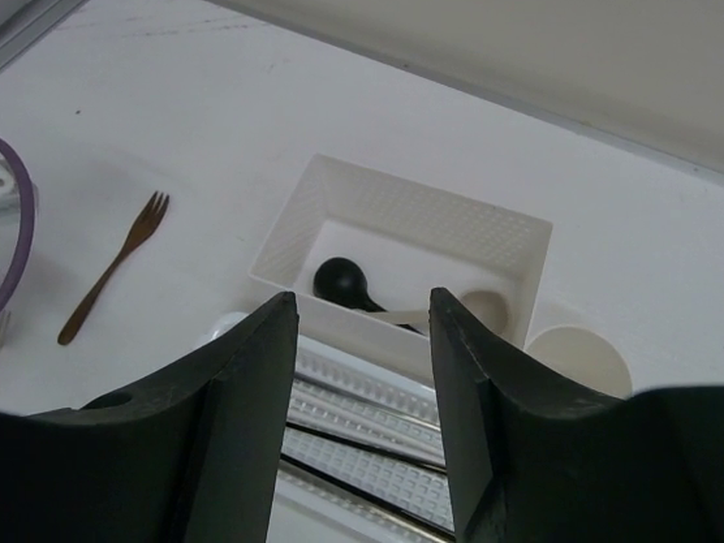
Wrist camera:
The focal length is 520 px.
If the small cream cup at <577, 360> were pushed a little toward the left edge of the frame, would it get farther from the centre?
no
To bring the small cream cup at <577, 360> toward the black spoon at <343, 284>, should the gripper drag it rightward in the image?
no
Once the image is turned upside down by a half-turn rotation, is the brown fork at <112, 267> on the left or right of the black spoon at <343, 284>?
right
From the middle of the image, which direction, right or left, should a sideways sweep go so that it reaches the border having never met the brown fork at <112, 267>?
right
